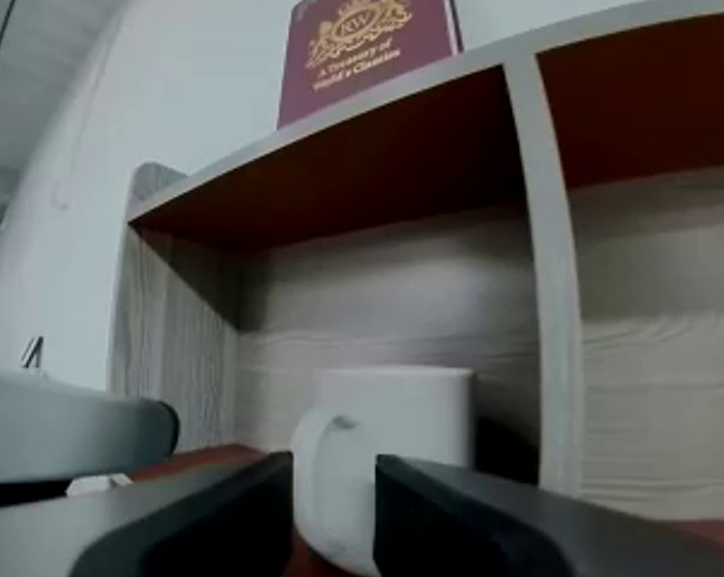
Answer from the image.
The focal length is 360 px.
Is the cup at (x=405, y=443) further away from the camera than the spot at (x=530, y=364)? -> no
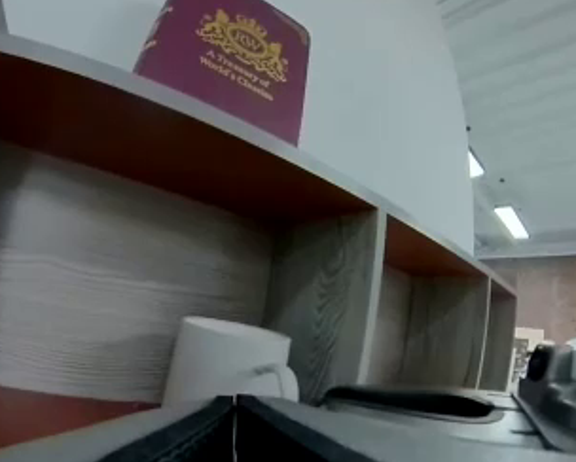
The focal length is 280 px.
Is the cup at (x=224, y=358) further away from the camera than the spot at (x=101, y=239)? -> no
